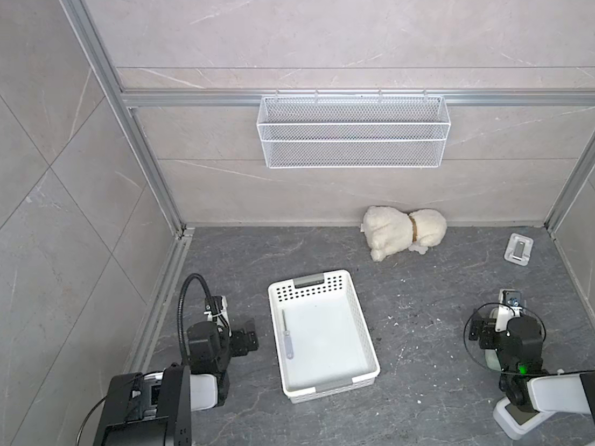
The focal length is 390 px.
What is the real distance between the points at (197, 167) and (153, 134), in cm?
13.6
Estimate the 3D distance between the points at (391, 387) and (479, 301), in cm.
35.0
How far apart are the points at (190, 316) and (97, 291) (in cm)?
22.6
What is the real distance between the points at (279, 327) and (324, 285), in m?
0.158
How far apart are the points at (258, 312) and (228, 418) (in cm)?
26.9
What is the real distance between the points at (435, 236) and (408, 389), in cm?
42.5
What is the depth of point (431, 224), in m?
1.114
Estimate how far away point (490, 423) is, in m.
0.854
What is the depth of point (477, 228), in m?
1.237
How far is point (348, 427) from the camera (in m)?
0.848
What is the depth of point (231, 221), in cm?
126.3
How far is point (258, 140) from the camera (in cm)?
89.7
